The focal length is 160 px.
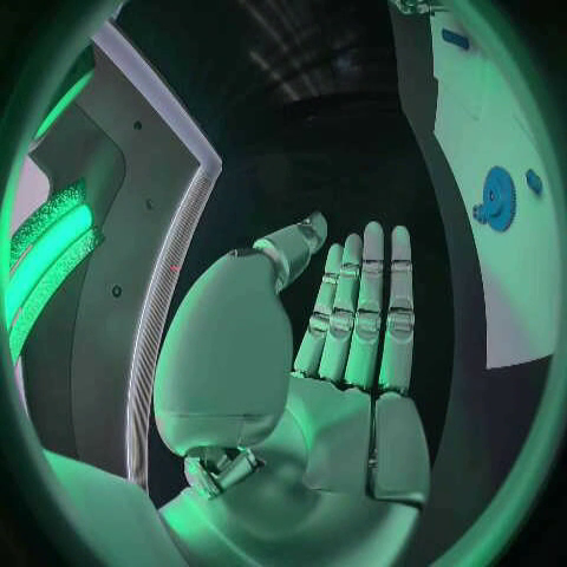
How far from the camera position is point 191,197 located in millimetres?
1291

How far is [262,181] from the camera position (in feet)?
3.609

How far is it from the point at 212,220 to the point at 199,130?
704 millimetres

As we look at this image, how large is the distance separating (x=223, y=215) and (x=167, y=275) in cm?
70.7

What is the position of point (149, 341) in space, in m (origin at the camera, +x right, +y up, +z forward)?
(-1.282, -0.430, 1.162)

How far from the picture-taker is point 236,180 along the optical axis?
1.258 meters

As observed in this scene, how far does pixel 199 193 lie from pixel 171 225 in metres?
0.356

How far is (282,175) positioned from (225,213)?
1.737ft

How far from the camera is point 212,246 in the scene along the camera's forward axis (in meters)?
1.192

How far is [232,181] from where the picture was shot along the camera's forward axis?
1290 mm

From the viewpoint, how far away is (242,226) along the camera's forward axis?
107.6 centimetres

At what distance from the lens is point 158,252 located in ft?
3.860

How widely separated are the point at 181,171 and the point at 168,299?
0.957m

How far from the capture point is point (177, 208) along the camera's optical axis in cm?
122.5

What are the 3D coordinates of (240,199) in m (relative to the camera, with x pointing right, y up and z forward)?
(-0.356, 0.535, 1.166)

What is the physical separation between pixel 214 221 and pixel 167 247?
0.492 m

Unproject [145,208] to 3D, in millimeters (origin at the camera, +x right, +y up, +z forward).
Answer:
(-1149, 502, 974)

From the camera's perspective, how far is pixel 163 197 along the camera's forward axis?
42.57 inches
